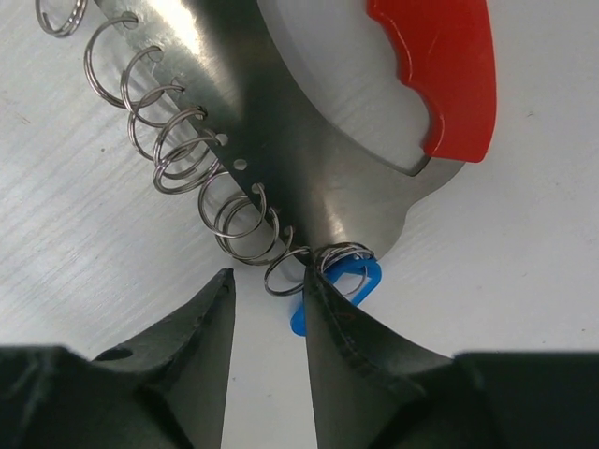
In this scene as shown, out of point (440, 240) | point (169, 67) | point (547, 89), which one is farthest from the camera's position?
point (440, 240)

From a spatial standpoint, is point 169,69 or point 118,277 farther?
point 118,277

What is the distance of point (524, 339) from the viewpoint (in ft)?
0.630

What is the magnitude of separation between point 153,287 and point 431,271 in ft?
0.366

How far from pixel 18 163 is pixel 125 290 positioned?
0.196 feet

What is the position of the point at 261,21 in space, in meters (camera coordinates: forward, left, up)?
(0.111, 0.011, 0.056)

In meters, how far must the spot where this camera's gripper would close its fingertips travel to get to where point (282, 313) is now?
0.028

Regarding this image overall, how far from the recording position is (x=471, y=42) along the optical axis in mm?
119

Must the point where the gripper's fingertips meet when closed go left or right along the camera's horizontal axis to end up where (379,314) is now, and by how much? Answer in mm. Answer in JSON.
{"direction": "right", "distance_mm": 46}

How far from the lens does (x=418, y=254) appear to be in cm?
16.2

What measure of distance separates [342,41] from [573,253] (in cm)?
12.7

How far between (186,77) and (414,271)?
0.367ft

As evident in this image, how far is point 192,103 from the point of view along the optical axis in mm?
119

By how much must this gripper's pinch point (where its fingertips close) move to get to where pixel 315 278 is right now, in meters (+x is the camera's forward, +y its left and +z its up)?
(-0.019, -0.017, 0.002)

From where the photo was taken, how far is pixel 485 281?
17.2 cm

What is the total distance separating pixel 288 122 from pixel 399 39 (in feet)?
0.128

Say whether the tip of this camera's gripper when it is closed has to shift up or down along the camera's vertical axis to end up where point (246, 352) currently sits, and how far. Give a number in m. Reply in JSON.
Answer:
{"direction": "down", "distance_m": 0.038}

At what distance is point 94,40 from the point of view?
0.112 metres

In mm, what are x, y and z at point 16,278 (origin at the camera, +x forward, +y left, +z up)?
(147, 109, -21)

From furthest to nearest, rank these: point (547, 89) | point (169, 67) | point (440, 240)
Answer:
point (440, 240), point (547, 89), point (169, 67)

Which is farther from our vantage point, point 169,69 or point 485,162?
point 485,162

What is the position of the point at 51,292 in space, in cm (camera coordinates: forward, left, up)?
(15.2, 9.8, -2.7)

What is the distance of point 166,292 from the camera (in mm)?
157

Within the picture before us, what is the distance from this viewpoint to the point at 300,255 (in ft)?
0.496

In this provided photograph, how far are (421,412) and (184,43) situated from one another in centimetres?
10.9

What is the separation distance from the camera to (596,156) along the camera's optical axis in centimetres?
14.8
